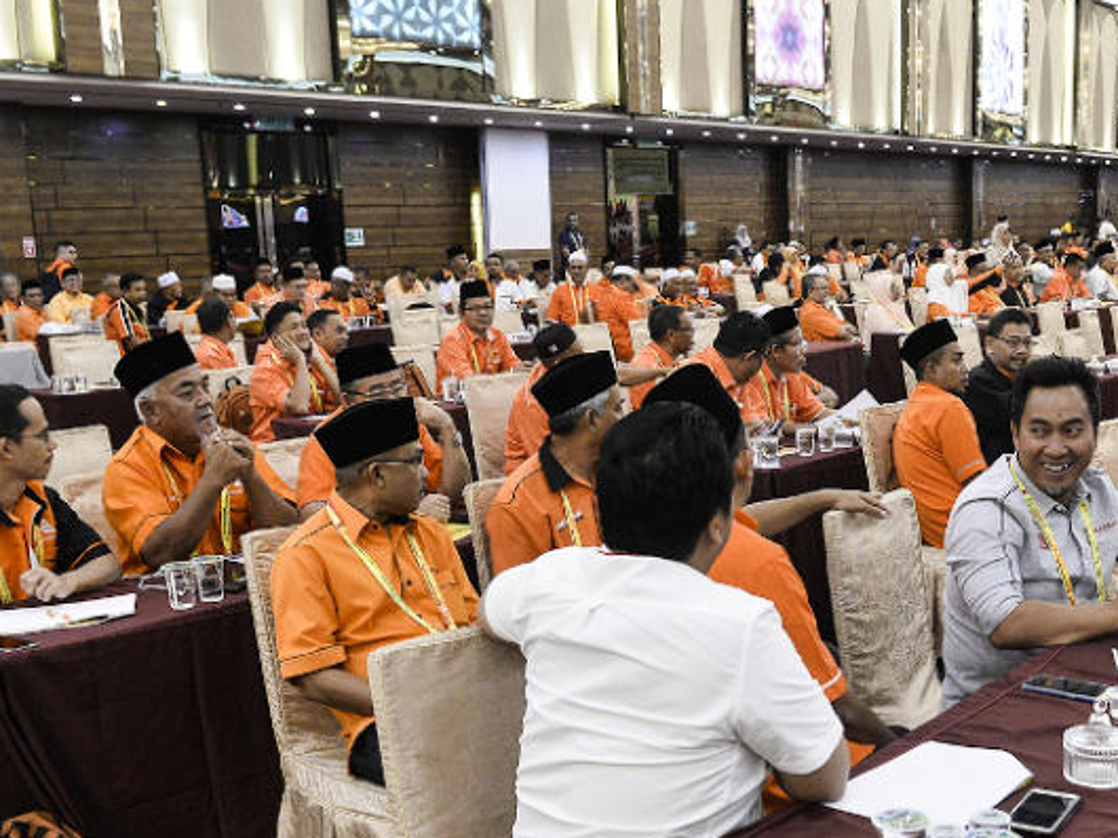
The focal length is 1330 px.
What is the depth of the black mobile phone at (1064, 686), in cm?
232.8
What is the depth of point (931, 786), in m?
1.930
